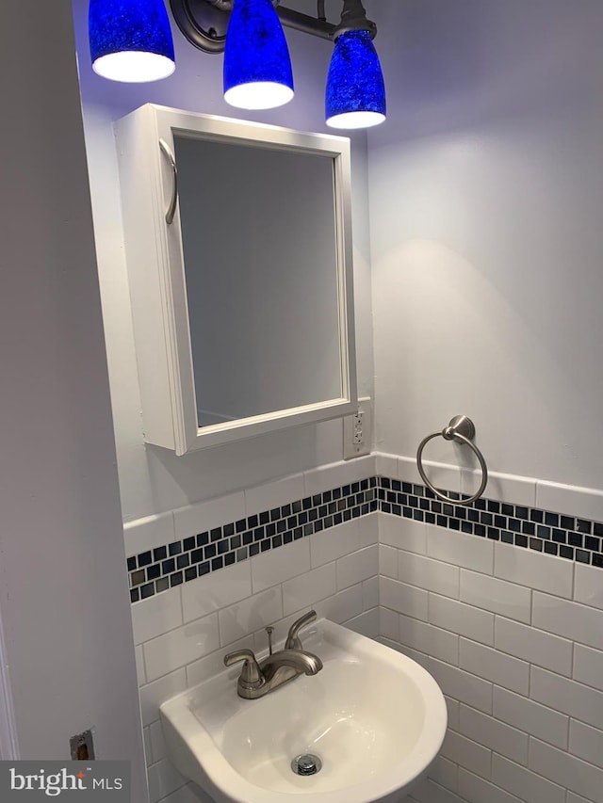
- farther one between the white medicine cabinet and the outlet cover plate: the outlet cover plate
- the outlet cover plate physical width: 6 centimetres
- the towel ring breadth: 17 centimetres
- the mirror frame span: 53 centimetres
- real length of the outlet cover plate: 13 centimetres
- measured distance the sink basin located at (313, 718) to the white medicine cabinet located at (237, 274): 82 centimetres
- the white medicine cabinet longest dimension: 54 centimetres
- depth to the sink basin: 160 centimetres
